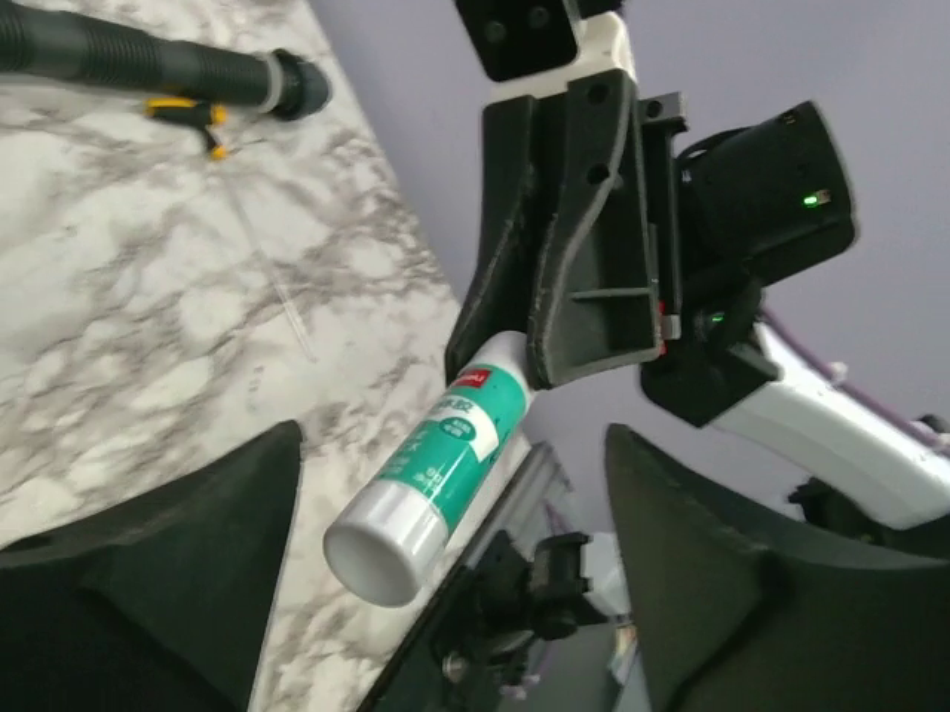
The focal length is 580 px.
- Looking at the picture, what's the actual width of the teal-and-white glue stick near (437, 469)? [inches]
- About 0.7 in, judging by the image.
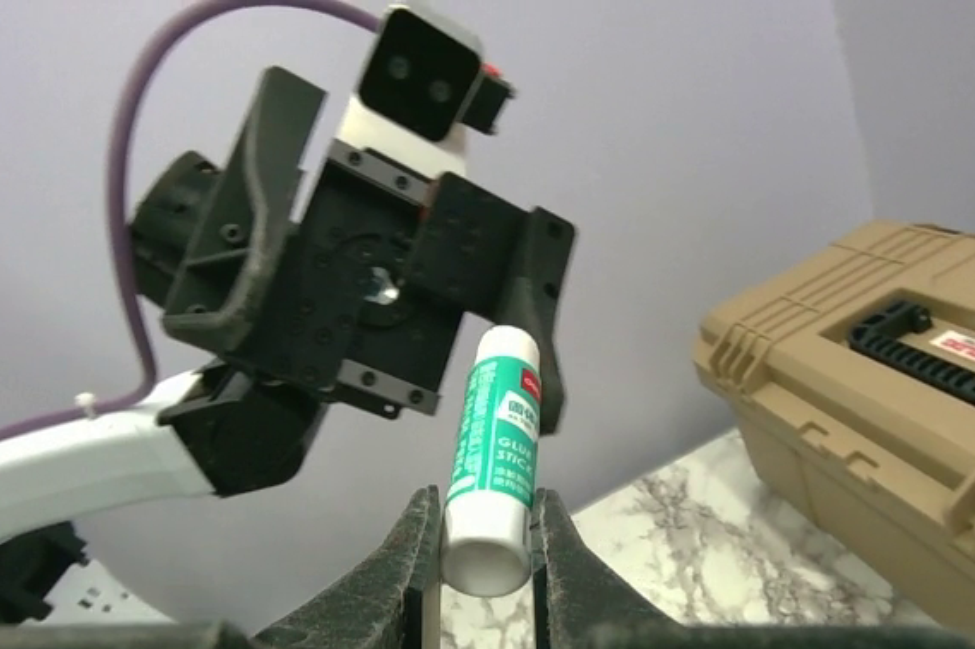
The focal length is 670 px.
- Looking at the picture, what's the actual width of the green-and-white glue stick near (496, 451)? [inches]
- About 0.7 in, judging by the image.
